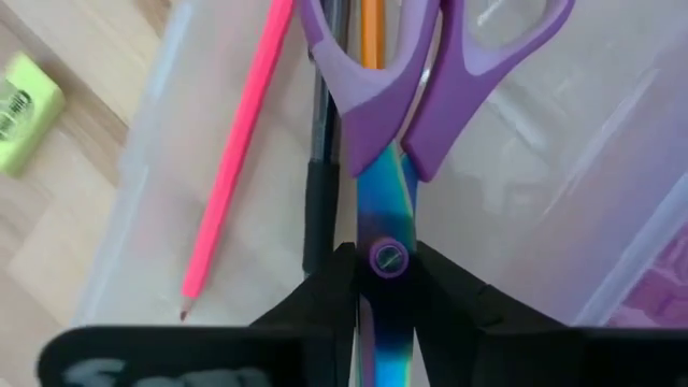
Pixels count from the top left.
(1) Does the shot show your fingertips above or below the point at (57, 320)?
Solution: Above.
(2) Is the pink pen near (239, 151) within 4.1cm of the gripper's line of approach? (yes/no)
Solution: No.
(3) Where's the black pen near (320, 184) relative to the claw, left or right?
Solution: Left.
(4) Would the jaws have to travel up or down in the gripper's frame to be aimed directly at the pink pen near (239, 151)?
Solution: Up.
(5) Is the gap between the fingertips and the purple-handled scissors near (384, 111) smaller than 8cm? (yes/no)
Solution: Yes.
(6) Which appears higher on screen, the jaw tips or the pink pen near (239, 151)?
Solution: The pink pen near (239, 151).
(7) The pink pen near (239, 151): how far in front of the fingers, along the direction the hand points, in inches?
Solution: Around 1in.
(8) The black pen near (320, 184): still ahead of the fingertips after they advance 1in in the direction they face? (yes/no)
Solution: No.
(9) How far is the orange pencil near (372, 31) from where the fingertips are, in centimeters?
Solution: Around 7cm.
